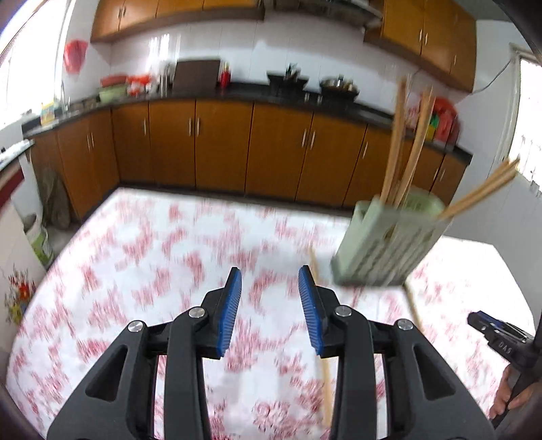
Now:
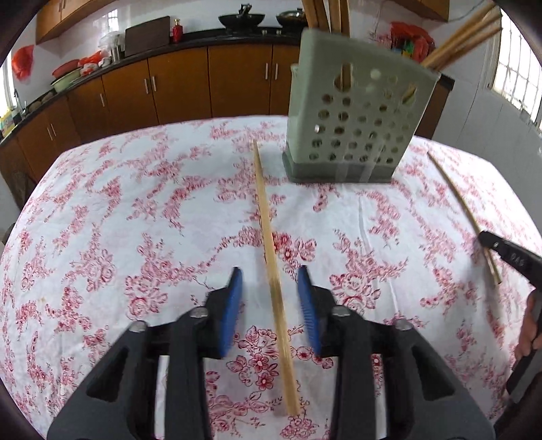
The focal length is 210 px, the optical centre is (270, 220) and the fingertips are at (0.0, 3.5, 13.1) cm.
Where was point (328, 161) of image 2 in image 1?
[364, 274]
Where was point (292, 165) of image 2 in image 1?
[341, 273]
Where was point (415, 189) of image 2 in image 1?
[417, 291]
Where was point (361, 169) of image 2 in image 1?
[384, 277]
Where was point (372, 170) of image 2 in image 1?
[391, 278]
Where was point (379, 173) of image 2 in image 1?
[395, 280]
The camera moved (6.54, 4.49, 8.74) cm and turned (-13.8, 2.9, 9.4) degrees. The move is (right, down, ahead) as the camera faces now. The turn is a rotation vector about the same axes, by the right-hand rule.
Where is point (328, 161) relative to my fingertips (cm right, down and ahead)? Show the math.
Same point in image 1: (364, 274)
Lens distortion: too large to triangulate
Estimated depth ≈ 18.5 cm
Right of the camera ≈ 5.4 cm
Down from the camera ≈ -5.5 cm
Offset = (right, down, depth) - fingertips = (5.4, -5.5, 18.5) - (0.0, 3.5, 13.1) = (5.4, -9.0, 5.4) cm
If I closed now, would that point be between the fingertips? no
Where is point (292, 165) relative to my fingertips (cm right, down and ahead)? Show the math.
Same point in image 1: (341, 273)
Lens distortion: too large to triangulate
Estimated depth ≈ 19.0 cm
Right of the camera ≈ 2.1 cm
Down from the camera ≈ -5.1 cm
Offset = (right, down, depth) - fingertips = (2.1, -5.1, 19.0) - (0.0, 3.5, 13.1) = (2.1, -8.6, 5.9) cm
If I closed now, would that point be between the fingertips? no
